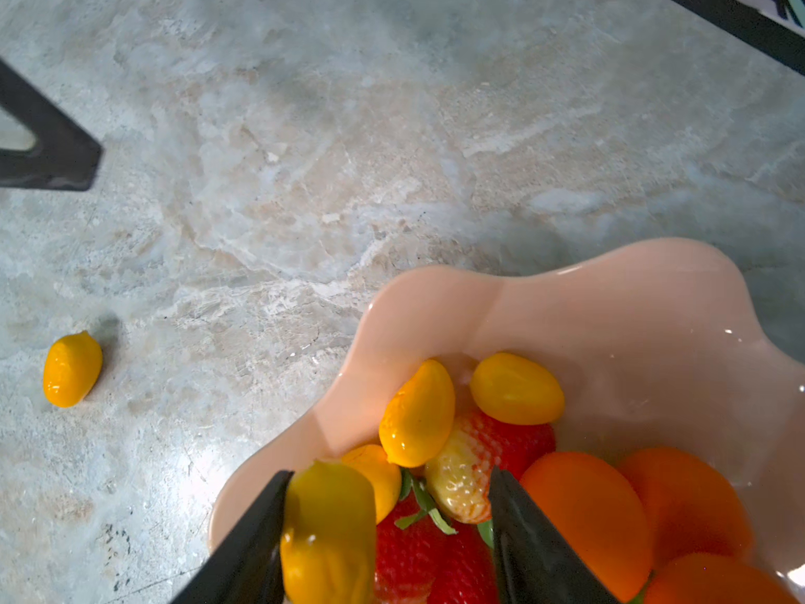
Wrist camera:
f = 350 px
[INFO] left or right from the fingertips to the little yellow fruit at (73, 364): left
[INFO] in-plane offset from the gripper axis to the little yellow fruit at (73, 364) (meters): left by 0.171, down by 0.032
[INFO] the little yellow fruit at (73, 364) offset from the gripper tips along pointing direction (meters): 0.091
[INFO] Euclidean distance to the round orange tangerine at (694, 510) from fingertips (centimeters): 10.9
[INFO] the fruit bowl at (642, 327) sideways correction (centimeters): right by 9.8
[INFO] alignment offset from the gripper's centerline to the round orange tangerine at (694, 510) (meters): right by 0.105, down by 0.028
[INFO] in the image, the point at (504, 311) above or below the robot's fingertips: above
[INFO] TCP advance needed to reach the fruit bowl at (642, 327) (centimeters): 5.4
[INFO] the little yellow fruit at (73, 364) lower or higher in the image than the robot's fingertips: higher
